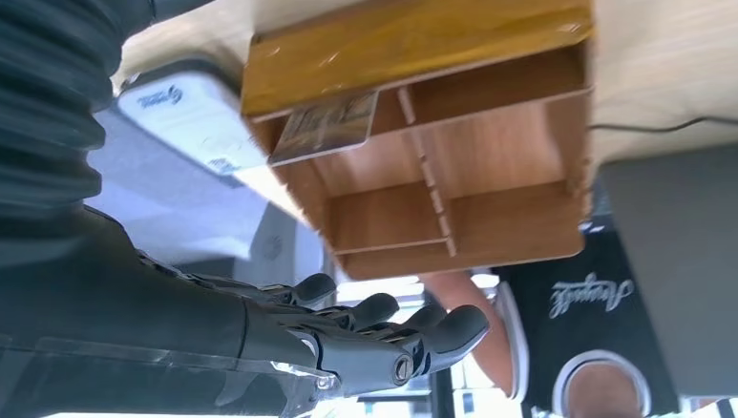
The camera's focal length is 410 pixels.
The estimated depth of point x=195, y=120 from the camera is 31.1 cm.
Of the two, point x=291, y=95 and point x=523, y=284, the one nearest the camera is point x=291, y=95.
Of point x=365, y=213 and point x=638, y=377, the one nearer the lens is point x=365, y=213.
Point x=509, y=238 sits 31.3 cm from the camera.
